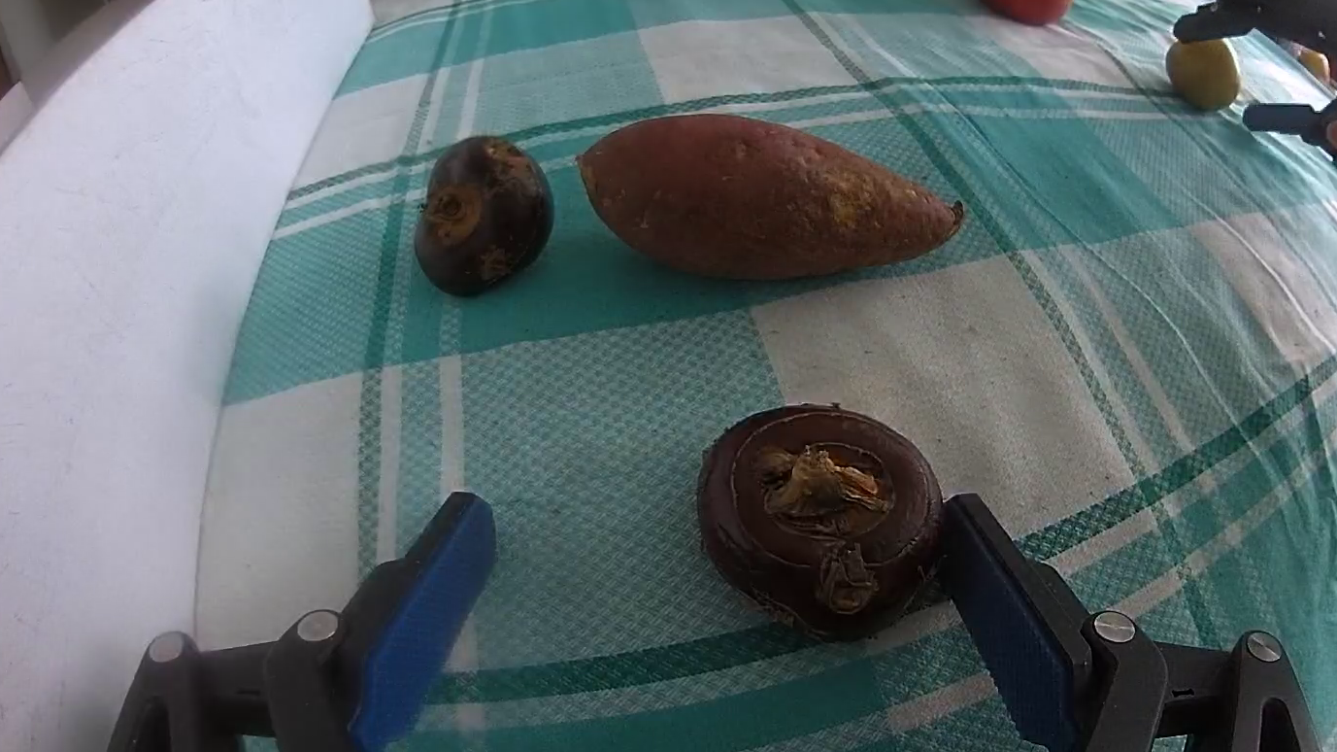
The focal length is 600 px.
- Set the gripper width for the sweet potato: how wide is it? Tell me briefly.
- I'd put it at 3.7 cm.
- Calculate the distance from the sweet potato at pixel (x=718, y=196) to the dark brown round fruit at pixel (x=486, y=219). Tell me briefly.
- About 5.8 cm, straight-line.
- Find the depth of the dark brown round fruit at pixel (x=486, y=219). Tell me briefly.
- I'd estimate 14.0 cm.
